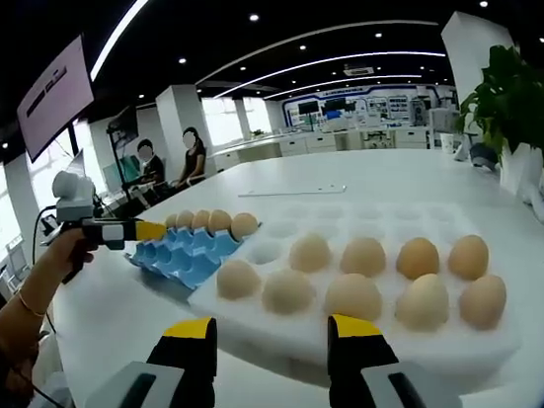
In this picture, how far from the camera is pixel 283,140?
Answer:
2.872 metres
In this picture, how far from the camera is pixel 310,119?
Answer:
5.451 metres
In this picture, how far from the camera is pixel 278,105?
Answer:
6.246 metres
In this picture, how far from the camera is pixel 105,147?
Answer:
3.469 metres
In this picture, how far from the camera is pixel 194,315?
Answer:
0.195 metres
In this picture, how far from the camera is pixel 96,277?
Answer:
0.311 metres
